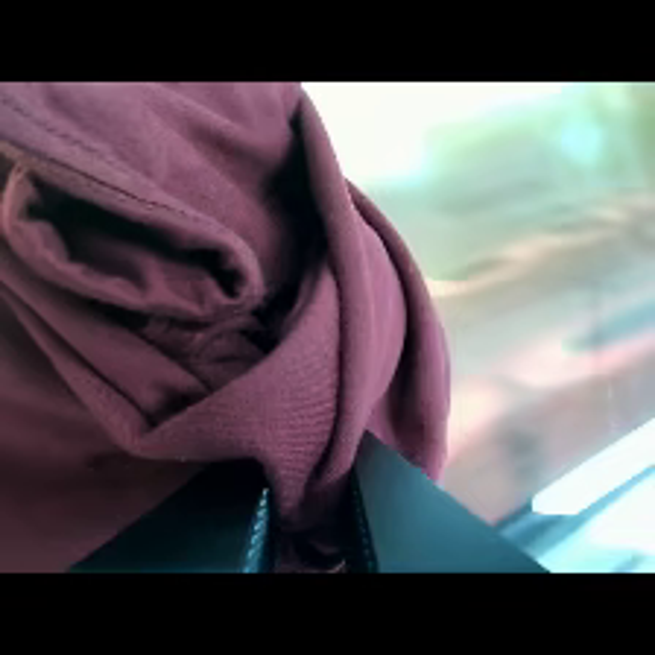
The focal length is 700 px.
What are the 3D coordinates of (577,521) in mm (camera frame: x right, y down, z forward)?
(179, 121, 461)

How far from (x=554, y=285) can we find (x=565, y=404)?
0.08 meters

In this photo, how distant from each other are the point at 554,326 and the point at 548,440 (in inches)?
2.84

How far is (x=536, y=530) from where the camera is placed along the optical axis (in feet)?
1.45

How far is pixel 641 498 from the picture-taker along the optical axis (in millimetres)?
492

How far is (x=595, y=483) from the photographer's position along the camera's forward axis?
47.0 centimetres

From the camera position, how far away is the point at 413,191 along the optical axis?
0.37 m

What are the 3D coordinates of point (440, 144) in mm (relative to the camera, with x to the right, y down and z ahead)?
(73, -105, 379)

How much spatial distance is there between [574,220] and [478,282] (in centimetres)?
9.1

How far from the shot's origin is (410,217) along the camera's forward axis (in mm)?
371

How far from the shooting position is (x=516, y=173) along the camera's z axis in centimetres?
41.1

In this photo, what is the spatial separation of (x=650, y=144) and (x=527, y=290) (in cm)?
15.3

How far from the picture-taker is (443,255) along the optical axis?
0.39 m

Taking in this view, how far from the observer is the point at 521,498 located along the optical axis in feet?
1.42

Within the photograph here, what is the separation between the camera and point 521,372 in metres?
0.43

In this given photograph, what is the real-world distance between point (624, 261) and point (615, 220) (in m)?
0.03

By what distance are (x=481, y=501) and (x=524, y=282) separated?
0.13 m

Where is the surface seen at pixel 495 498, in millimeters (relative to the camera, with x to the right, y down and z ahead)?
(114, 96, 422)
